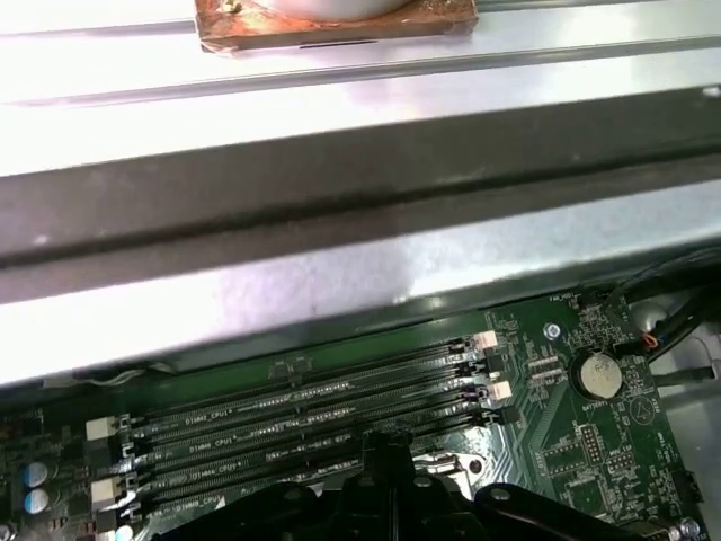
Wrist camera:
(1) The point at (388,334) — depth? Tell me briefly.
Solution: I'd say 19 cm.
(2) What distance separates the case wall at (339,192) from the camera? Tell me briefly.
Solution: 4 cm or so.
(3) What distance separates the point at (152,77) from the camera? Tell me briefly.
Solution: Approximately 23 cm.
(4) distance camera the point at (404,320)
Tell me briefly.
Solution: Its depth is about 19 cm.
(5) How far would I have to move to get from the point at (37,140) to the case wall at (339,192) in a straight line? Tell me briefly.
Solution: About 23 cm.
